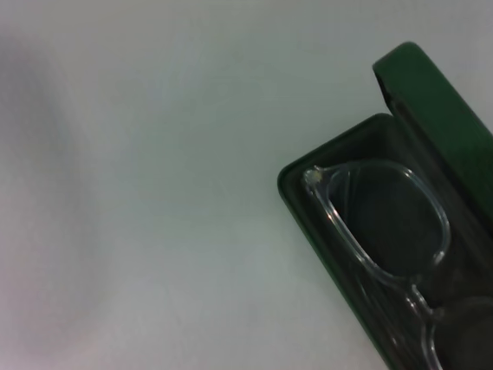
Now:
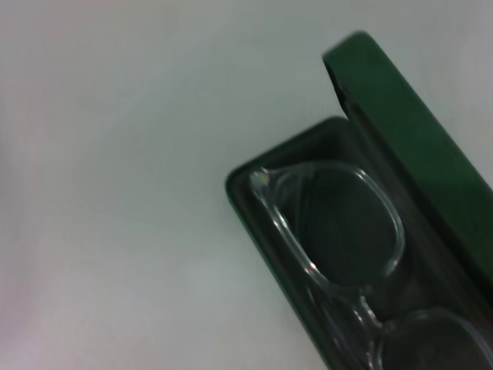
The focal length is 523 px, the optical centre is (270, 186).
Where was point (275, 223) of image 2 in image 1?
[329, 216]
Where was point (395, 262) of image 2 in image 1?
[442, 252]
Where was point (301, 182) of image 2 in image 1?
[349, 177]
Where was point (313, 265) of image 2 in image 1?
[367, 256]
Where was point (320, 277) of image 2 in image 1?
[374, 267]
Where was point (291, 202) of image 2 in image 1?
[341, 197]
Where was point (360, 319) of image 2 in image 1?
[413, 306]
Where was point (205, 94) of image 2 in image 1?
[255, 94]
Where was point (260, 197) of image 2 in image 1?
[314, 193]
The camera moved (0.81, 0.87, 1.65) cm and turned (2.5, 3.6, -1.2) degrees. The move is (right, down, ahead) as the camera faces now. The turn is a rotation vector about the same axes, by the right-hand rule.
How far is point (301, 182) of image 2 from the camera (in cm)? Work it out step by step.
In image 1: (349, 177)
Lens distortion: small
With the camera's turn undone = (349, 177) rotated by (-2.5, -3.6, 1.2) degrees = (316, 201)
Parallax in y = 201 - 182 = 19 px
Pixels from centre = 201 - 186 = 15 px
Depth = (focal length × move down - pixels from centre × move ahead) / parallax = (523 × 0.87 - 15 × 1.65) / 19 = (455.01 - 24.75) / 19 = 430.26 / 19 = 22.6 cm
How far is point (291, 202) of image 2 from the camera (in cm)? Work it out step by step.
In image 1: (341, 197)
Lens distortion: small
With the camera's turn undone = (341, 197) rotated by (-2.5, -3.6, 1.2) degrees = (307, 221)
Parallax in y = 221 - 202 = 19 px
Pixels from centre = 221 - 186 = 35 px
Depth = (focal length × move down - pixels from centre × move ahead) / parallax = (523 × 0.87 - 35 × 1.65) / 19 = (455.01 - 57.75) / 19 = 397.26 / 19 = 20.9 cm
